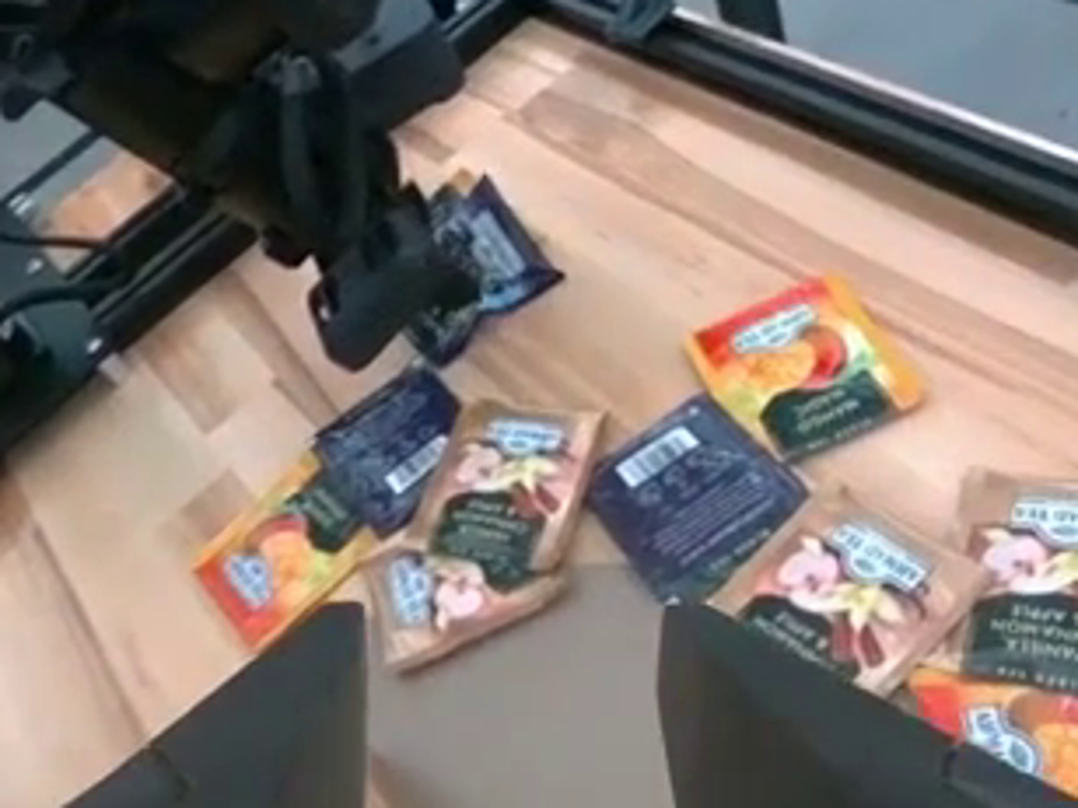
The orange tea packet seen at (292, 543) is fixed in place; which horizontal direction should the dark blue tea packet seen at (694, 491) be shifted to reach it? left
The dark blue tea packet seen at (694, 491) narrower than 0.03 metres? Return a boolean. false
